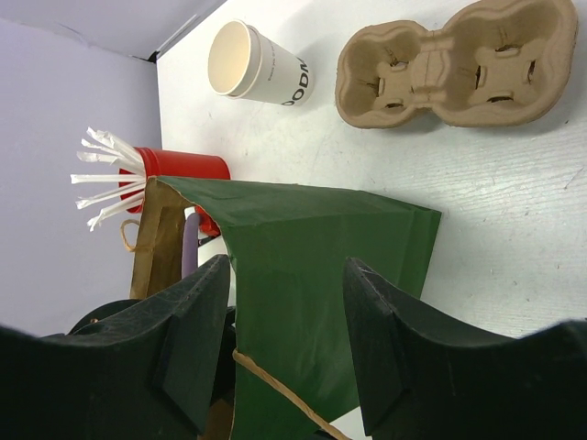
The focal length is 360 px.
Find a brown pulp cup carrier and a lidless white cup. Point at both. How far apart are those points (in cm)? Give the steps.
Brown pulp cup carrier: at (493, 69), depth ≈ 33.2 cm
Lidless white cup: at (249, 68), depth ≈ 40.8 cm
Gap in the image plane ≈ 23.7 cm
Depth gap = 40.8 − 33.2 = 7.6 cm
Distance = √(gap in the image plane² + depth gap²) = √(23.7² + 7.6²) = 24.9 cm
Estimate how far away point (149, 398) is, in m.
0.066
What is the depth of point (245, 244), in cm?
19.8
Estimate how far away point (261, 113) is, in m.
0.576
